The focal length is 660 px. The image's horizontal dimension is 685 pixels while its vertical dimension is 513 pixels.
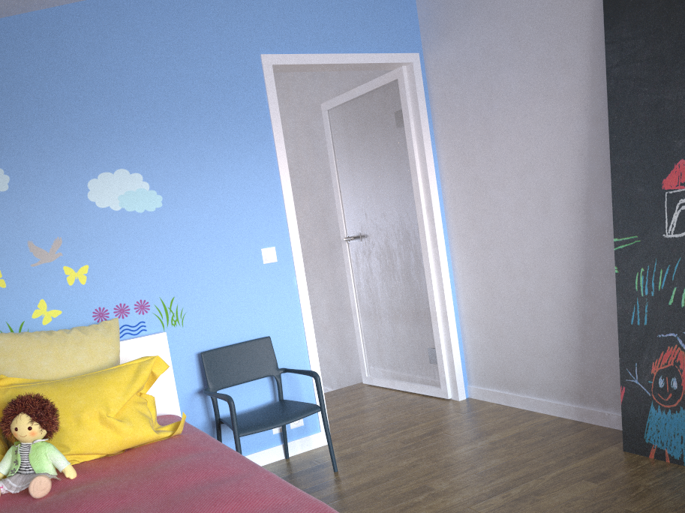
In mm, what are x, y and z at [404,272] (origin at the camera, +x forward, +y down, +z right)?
(4351, 107, 406)

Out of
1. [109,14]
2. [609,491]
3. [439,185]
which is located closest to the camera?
[609,491]

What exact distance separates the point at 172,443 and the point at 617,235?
2054 millimetres

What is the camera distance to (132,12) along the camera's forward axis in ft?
10.6

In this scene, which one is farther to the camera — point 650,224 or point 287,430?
point 287,430

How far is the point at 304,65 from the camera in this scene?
3.70 m

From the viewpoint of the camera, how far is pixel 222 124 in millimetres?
3424

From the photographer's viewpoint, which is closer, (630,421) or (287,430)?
(630,421)

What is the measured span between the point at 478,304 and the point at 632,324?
46.5 inches

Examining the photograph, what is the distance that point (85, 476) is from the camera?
2.19m

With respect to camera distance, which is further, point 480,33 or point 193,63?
point 480,33

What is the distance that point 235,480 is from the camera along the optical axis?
77.5 inches

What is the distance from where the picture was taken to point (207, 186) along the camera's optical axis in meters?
3.37

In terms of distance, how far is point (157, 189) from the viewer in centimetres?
324

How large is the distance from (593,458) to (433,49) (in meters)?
2.44

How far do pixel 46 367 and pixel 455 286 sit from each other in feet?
7.98

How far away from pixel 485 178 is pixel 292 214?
1.10 meters

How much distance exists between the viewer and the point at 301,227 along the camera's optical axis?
5796 mm

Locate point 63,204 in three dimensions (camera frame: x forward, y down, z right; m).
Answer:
(3.02, -0.24, -1.27)

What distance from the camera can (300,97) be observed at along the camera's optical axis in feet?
17.9

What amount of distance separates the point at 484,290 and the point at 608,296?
33.5 inches

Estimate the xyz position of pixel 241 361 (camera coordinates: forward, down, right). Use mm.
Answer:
(3342, 536, -515)

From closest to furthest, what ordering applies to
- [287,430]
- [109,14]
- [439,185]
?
1. [109,14]
2. [287,430]
3. [439,185]
